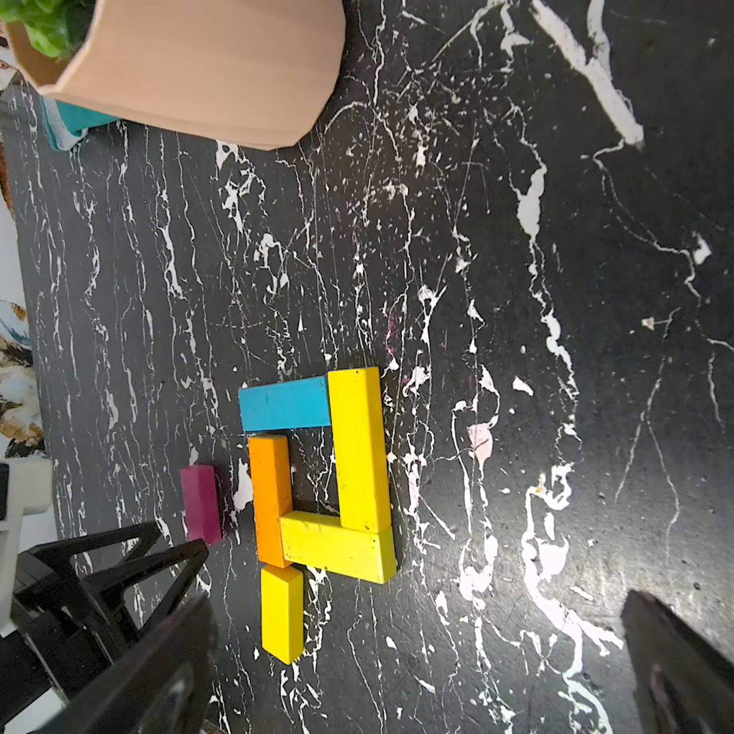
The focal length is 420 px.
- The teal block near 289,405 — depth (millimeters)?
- Estimated at 276 mm.
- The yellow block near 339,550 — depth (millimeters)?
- Estimated at 261 mm.
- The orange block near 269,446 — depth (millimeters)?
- Estimated at 292 mm.
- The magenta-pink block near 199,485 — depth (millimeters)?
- Estimated at 346 mm.
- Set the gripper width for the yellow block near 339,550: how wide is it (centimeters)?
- Around 3.0 cm, I'd say.
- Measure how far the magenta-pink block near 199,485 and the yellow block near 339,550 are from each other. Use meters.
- approx 0.159 m
